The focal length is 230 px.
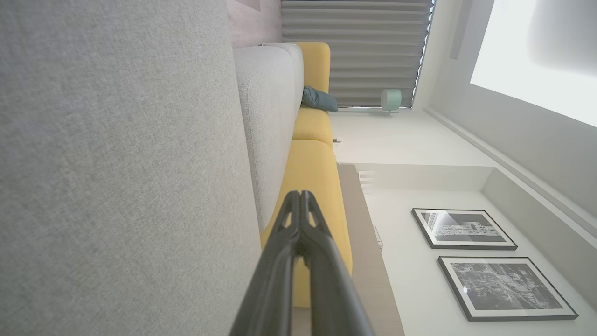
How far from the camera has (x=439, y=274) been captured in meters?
1.401

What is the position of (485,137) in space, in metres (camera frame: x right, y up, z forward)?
(2.025, 0.433, 2.395)

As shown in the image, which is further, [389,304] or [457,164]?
[457,164]

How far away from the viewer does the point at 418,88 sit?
348.3cm

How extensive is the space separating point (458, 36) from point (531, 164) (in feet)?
6.660

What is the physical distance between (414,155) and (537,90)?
109.0cm

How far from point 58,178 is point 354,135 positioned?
2755mm

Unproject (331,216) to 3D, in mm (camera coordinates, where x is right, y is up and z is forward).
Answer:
(148, -171, 998)

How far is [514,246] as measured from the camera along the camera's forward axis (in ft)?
5.027

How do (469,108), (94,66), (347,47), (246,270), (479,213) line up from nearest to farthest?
1. (94,66)
2. (246,270)
3. (479,213)
4. (469,108)
5. (347,47)

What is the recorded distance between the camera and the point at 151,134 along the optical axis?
0.171 metres

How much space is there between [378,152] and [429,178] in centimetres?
52.6

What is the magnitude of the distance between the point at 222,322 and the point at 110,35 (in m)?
0.330

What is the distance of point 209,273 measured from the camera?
0.266 m

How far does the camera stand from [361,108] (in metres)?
3.712

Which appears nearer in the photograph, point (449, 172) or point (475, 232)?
point (475, 232)

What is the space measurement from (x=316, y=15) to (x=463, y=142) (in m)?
2.521

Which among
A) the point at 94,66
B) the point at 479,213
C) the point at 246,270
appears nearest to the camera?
the point at 94,66

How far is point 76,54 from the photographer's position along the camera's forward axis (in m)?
0.115

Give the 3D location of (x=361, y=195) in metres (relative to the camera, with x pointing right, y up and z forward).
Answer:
(0.467, -0.130, 1.676)

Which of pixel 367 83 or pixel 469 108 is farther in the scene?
pixel 367 83

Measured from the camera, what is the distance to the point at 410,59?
3306 mm

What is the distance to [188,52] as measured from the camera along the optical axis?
0.219 meters
